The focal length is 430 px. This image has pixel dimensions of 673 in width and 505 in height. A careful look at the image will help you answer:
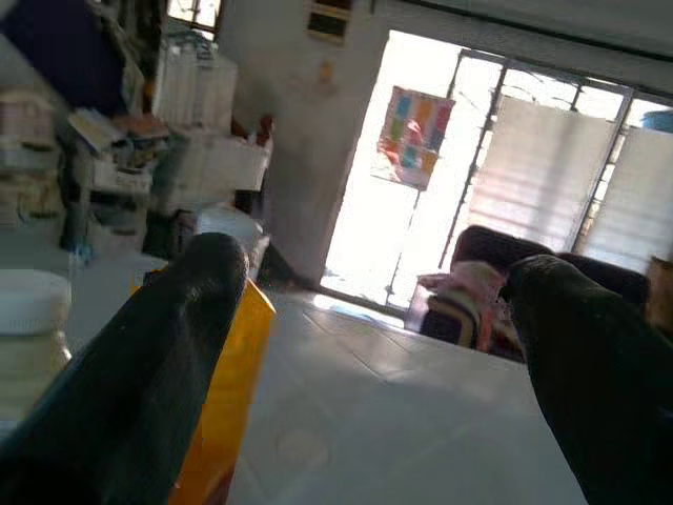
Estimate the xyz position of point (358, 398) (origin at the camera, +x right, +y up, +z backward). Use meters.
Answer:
(0.024, -0.163, -0.462)

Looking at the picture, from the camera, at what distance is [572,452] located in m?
0.077

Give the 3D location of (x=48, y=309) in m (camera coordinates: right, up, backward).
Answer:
(-0.138, -0.029, -0.203)

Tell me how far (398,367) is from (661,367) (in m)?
0.530

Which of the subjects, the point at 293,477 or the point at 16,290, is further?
the point at 293,477

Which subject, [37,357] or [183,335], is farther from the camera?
[37,357]

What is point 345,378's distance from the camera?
49.6 cm

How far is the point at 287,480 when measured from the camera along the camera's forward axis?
31.2 centimetres

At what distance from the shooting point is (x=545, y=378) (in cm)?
8.4

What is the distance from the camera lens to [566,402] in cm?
7.7

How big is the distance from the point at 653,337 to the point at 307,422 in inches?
14.38

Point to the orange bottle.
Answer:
(227, 405)

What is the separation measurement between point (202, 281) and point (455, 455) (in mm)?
407

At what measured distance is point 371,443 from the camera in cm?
38.8

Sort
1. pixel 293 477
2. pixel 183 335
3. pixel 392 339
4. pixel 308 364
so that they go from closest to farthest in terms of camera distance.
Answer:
pixel 183 335, pixel 293 477, pixel 308 364, pixel 392 339

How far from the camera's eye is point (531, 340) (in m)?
0.090

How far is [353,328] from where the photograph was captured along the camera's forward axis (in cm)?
66.0

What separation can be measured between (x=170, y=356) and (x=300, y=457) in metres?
0.316
